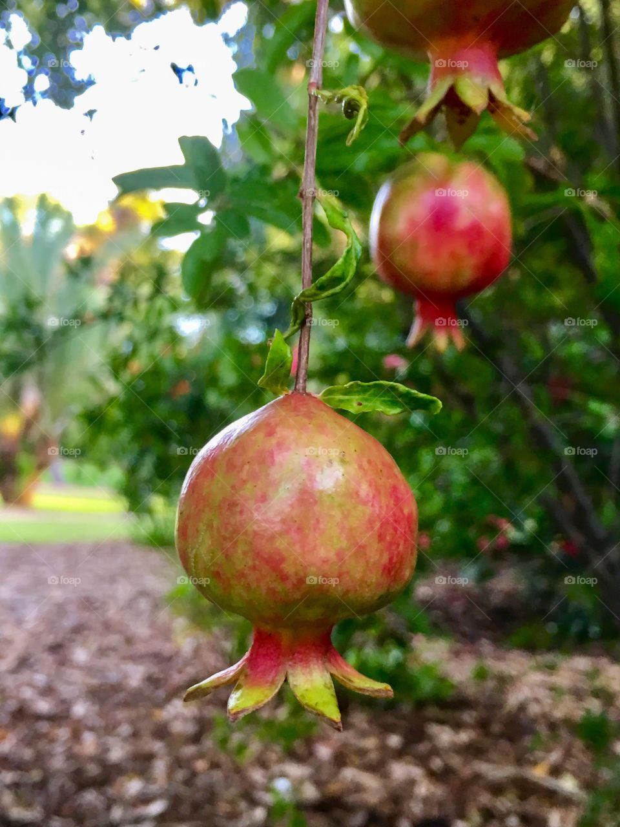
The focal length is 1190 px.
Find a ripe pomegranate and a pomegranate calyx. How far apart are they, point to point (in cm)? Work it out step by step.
Ripe pomegranate: at (295, 544), depth ≈ 32.9 cm
Pomegranate calyx: at (292, 667), depth ≈ 35.5 cm
Offset in the image plane ≈ 4.0 cm
Depth offset = 35.5 - 32.9 = 2.6 cm
Distance = sqrt(offset in the image plane^2 + depth offset^2) = sqrt(4.0^2 + 2.6^2) = 4.8 cm
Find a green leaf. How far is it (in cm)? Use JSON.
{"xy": [336, 271], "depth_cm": 33.3}
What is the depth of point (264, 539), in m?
0.327
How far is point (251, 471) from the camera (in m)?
0.335
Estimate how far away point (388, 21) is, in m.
0.433
